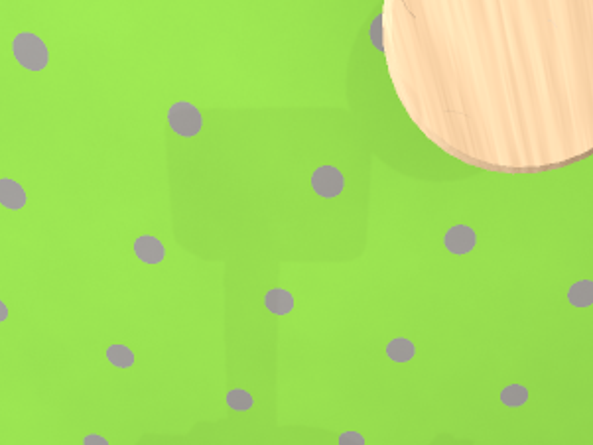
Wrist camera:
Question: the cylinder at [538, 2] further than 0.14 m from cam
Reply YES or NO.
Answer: NO

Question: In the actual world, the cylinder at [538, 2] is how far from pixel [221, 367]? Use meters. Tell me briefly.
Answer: Pixel [221, 367] lies at a distance from the cylinder at [538, 2] of about 0.139 m.

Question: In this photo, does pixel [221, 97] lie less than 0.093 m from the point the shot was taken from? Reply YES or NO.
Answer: NO

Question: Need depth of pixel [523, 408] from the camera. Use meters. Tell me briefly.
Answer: The range from the camera to pixel [523, 408] is 0.156 m.

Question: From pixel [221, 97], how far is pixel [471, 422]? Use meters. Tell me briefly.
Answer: The segment joining pixel [221, 97] and pixel [471, 422] has a length of 0.127 m.

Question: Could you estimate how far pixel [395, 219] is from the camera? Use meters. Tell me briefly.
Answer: The estimated depth of pixel [395, 219] from the camera is 0.145 m.

